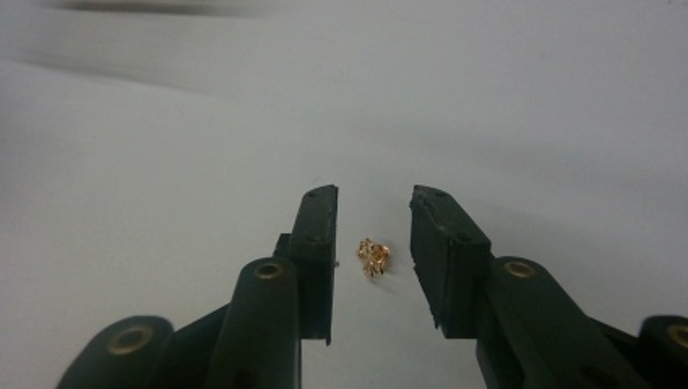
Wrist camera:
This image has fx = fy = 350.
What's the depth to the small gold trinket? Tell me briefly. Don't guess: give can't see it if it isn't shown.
Measured from the camera, the small gold trinket is 16.2 centimeters away.

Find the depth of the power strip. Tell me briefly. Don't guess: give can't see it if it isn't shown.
can't see it

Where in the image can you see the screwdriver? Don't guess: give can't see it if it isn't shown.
can't see it

